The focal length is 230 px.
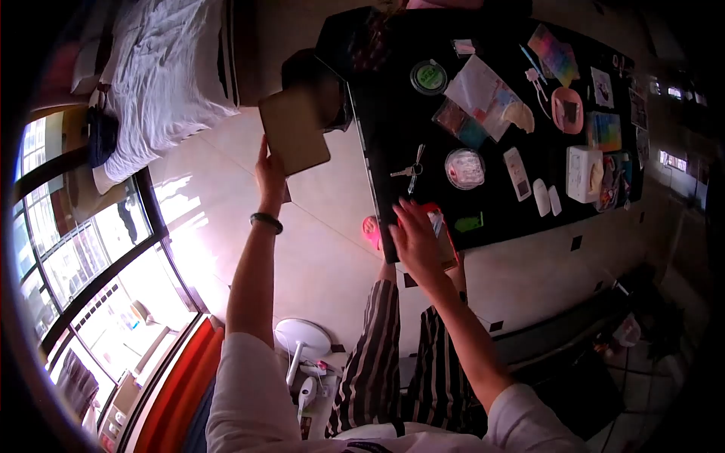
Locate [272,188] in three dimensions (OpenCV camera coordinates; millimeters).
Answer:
(-186, -55, 413)

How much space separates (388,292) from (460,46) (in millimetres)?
786

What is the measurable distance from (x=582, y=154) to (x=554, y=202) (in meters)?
0.19

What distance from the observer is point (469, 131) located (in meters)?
0.52

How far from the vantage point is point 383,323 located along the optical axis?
0.63 metres

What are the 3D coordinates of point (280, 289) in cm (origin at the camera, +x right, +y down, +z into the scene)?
(-52.1, 41.4, 124.3)

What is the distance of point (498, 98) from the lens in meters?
0.48

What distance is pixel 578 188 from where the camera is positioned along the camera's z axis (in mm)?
482

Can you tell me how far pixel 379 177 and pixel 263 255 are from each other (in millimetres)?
356

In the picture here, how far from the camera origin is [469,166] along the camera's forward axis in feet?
1.64

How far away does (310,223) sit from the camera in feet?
3.59

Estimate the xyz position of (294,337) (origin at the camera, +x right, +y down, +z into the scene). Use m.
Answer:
(-0.493, 0.786, 1.330)

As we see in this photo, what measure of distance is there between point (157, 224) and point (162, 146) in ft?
3.21

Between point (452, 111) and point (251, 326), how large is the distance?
2.013 ft

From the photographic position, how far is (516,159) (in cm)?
53.1

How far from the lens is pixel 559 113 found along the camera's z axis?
0.45 metres

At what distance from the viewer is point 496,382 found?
0.28 meters

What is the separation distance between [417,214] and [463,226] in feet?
0.89
